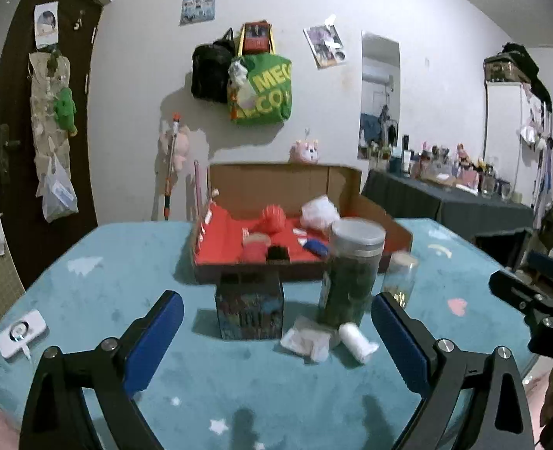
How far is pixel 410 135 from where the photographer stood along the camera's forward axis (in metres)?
1.372

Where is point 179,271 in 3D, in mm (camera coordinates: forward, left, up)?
(366, 159, -76)

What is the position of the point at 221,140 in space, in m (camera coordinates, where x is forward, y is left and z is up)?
(1.276, 0.311, 0.476)

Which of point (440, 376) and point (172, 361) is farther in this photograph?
point (172, 361)

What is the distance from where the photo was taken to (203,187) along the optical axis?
135.6 centimetres

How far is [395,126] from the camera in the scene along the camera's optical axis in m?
1.343

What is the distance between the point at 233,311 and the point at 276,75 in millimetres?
1159

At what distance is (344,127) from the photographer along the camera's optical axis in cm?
132.0

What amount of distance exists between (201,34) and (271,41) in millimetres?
428

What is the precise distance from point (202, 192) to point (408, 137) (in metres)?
1.398

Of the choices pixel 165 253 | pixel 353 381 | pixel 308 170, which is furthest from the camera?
pixel 308 170

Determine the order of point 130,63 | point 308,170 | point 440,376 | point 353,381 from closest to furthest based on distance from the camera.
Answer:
point 440,376, point 353,381, point 308,170, point 130,63

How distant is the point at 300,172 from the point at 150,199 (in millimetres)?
1152

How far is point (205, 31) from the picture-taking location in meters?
1.006

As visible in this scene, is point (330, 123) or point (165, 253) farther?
point (330, 123)

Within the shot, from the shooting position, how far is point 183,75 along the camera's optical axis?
3.605 feet

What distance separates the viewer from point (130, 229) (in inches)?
20.19

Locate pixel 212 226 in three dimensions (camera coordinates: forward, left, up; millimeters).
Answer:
(462, 126, -3)

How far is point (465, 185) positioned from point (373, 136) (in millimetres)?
715

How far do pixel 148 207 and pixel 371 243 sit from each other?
146.6 cm

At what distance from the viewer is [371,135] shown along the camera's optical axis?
135.4 centimetres

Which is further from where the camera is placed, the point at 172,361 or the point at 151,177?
the point at 151,177

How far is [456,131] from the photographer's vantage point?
1383 millimetres
